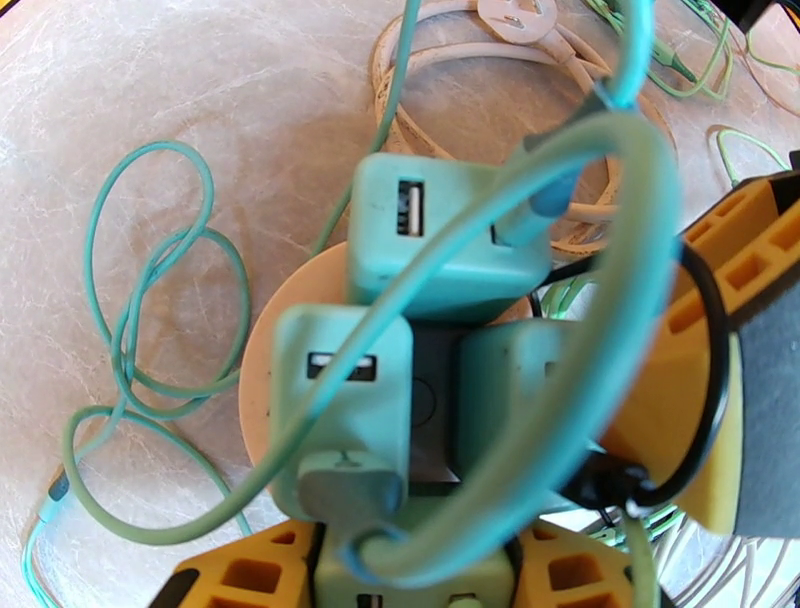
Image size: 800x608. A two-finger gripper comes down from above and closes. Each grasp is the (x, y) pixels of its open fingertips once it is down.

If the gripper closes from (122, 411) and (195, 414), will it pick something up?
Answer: No

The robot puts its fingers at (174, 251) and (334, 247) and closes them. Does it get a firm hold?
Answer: No

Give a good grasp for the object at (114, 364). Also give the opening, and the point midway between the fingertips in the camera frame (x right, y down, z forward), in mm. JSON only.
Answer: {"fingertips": [[99, 282], [233, 289]], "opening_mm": 61, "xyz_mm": [-90, -13, 134]}

